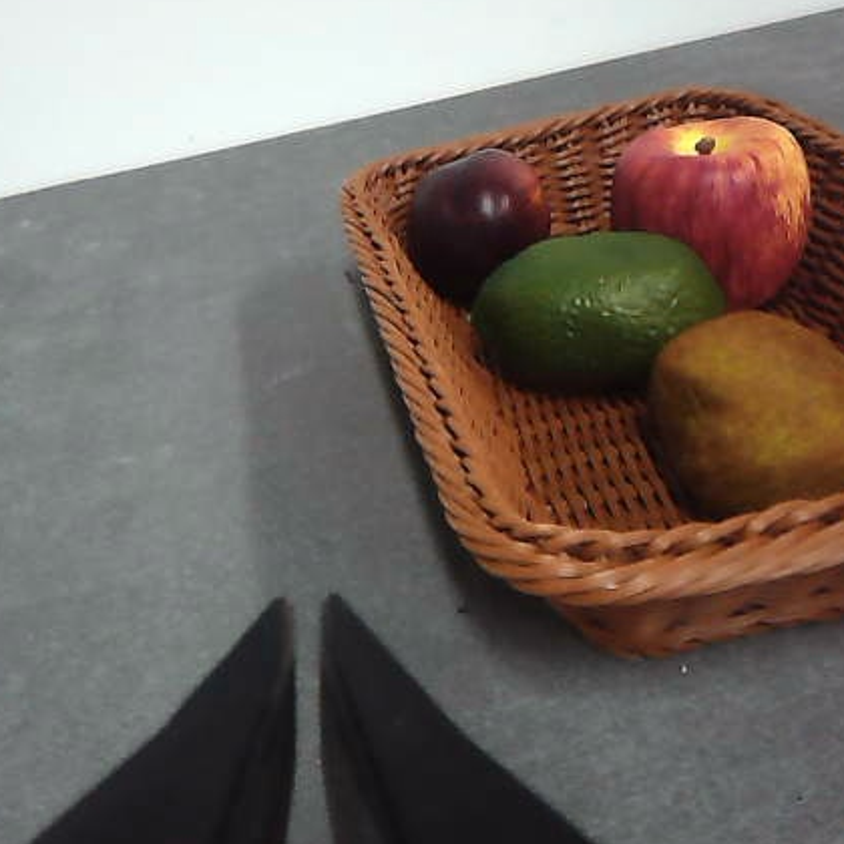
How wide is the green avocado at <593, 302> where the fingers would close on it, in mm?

56

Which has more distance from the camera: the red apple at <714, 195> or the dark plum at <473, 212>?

dark plum

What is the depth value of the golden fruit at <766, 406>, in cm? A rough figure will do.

25

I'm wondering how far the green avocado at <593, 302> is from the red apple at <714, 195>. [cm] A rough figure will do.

7

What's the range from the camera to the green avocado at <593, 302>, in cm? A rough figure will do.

31

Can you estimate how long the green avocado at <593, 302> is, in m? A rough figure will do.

0.08

